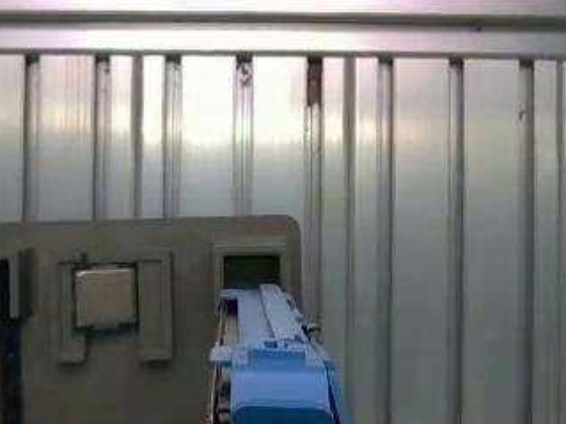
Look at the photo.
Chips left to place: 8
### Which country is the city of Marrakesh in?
Marrakesh is in Morocco.

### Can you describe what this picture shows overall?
A blue robot gripper reaches in from the bottom over a grey-brown panel with recessed slots, one of which holds a square metallic piece. Behind it is a silvery, ribbed metal surface with a few rusty-looking marks.

### Need depth of the small square silver chip located at x=102, y=295 from the camera.
The small square silver chip located at x=102, y=295 sits about 37.2 centimetres away.

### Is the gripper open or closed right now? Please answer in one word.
Closed

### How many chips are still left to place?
8 chips

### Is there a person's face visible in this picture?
No, there isn't.

